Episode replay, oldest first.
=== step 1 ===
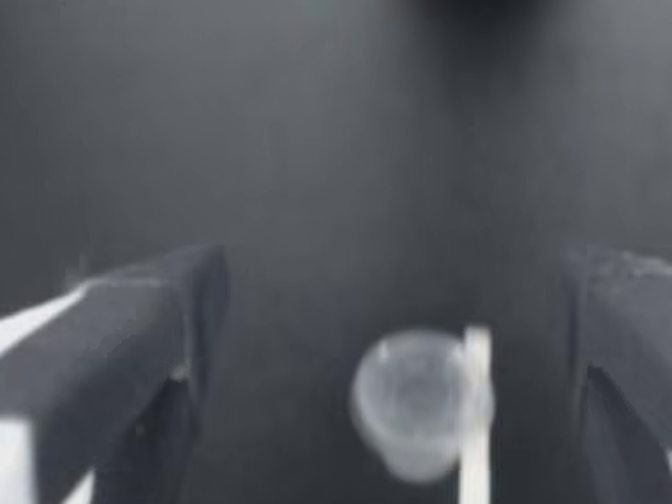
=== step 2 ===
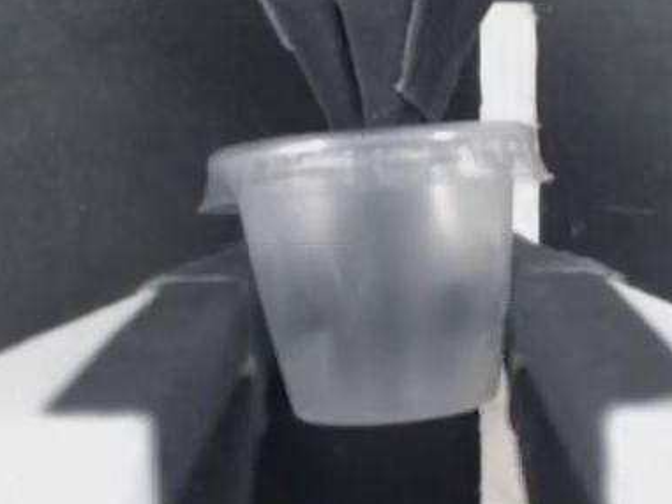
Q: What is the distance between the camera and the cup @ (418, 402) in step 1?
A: 38.1 cm
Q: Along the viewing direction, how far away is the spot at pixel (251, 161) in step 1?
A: 49.2 cm
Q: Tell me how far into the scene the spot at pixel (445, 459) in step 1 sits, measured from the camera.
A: 36.2 cm
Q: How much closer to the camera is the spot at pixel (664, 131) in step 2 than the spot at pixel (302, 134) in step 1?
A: 33.0 cm
